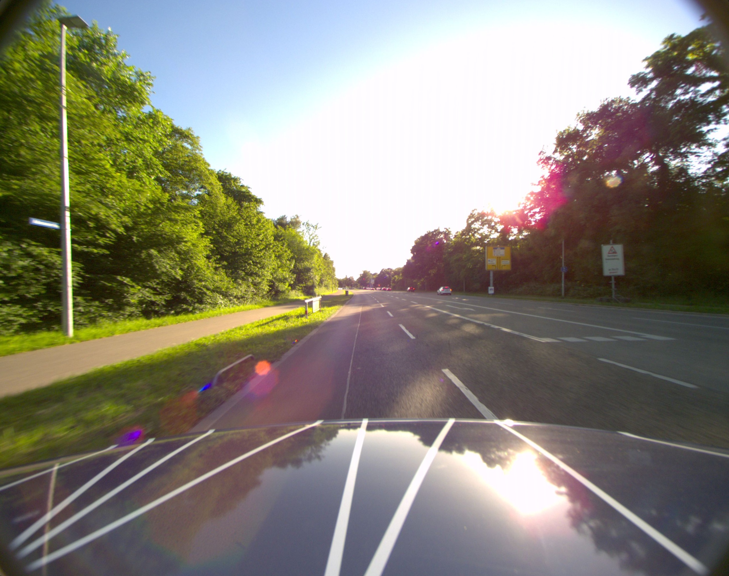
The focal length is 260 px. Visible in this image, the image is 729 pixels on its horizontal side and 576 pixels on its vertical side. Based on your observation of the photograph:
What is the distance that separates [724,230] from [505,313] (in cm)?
2135

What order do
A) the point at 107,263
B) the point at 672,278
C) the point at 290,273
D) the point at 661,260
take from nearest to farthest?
the point at 107,263
the point at 672,278
the point at 661,260
the point at 290,273

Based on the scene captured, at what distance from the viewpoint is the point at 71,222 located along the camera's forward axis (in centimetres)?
797

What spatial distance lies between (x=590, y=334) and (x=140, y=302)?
636 inches

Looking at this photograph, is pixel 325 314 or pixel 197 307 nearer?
pixel 197 307

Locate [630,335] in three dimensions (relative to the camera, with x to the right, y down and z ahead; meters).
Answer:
(7.97, 1.36, 7.71)

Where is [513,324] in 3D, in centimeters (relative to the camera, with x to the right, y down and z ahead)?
(604, 137, 1047)

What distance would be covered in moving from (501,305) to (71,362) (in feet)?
74.8

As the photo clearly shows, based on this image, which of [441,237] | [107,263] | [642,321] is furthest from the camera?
[441,237]

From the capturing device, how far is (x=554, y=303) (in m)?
20.0

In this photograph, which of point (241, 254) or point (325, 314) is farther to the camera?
point (241, 254)

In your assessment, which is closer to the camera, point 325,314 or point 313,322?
point 313,322

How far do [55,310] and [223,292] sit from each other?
250 inches

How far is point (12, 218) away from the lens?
7.40m

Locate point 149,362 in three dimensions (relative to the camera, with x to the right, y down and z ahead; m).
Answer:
(-4.72, 1.56, 5.58)

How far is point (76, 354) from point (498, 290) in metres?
43.5

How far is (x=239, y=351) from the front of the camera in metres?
6.56

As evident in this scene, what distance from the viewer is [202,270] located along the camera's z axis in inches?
498

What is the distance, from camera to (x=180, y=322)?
35.5 feet

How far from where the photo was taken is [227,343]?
765 centimetres

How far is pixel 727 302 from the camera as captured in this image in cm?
1506

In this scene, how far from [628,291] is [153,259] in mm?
31203

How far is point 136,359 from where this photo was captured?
6045 mm
